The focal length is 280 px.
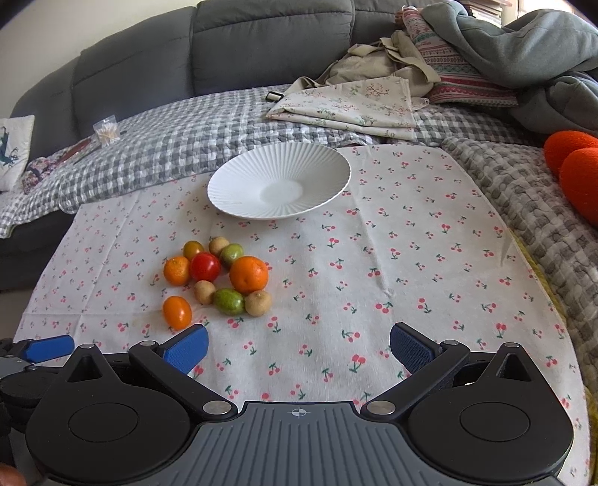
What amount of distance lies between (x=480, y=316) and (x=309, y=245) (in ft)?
0.716

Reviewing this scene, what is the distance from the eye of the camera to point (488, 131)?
1.669 feet

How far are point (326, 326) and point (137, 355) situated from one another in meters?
0.212

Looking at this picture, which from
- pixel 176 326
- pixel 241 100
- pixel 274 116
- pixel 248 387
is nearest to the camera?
pixel 248 387

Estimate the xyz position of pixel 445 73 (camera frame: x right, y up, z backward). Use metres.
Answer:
(0.359, 0.428, -0.532)

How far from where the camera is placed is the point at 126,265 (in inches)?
14.51

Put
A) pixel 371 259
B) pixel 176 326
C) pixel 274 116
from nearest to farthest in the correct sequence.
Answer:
pixel 176 326 < pixel 371 259 < pixel 274 116

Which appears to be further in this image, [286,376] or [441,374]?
[286,376]

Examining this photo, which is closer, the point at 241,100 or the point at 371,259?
the point at 371,259

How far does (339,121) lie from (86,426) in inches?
22.85

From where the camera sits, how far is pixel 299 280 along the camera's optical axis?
312 millimetres

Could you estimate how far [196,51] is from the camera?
2.659 ft

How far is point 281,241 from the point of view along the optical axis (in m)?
0.365

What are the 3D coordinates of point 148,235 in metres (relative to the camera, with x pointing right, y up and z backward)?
(-0.246, 0.015, -0.411)

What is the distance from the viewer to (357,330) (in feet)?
0.853

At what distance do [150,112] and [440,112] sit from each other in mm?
905

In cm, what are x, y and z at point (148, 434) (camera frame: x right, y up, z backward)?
(-3.1, -3.8, -4.1)

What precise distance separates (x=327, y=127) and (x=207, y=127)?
0.848ft

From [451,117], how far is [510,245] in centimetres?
38.3

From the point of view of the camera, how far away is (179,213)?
43.7 cm

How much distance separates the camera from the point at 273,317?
11.06 inches

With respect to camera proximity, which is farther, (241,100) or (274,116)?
(241,100)

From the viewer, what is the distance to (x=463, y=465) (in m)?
0.032
